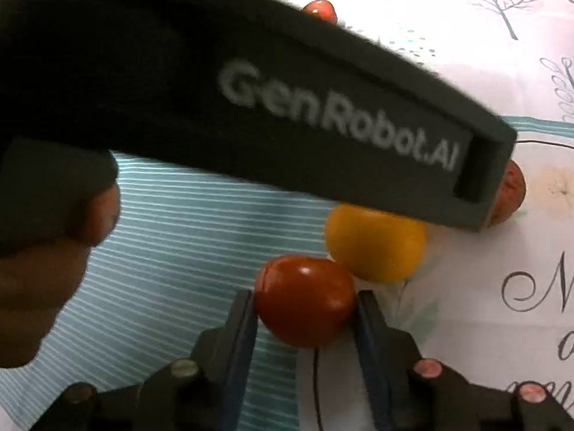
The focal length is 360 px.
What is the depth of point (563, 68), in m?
0.176
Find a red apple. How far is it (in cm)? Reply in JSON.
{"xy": [317, 5], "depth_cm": 24.4}
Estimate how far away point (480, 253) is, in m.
0.128
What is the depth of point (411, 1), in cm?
26.4
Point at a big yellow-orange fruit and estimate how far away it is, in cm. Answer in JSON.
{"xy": [379, 246], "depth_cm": 11.6}
